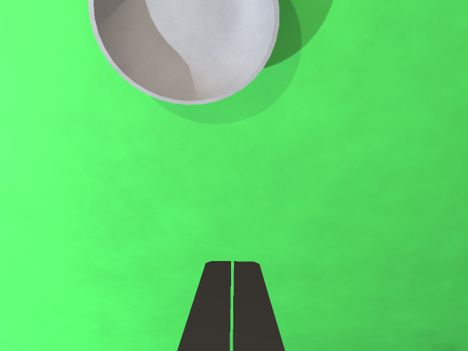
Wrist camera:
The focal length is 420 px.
Question: 390 mm forward along the gripper axis — would that still leave it short of the bowl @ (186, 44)?
Answer: No

Question: How distant is point (448, 44) from the gripper fingertips? Give it in mm. Leave out the unit.
Answer: 259

Question: Does the bowl lie left or right of the jaws?
Answer: left

Question: Under 100 mm from my fingertips to point (41, 121)?
Answer: No

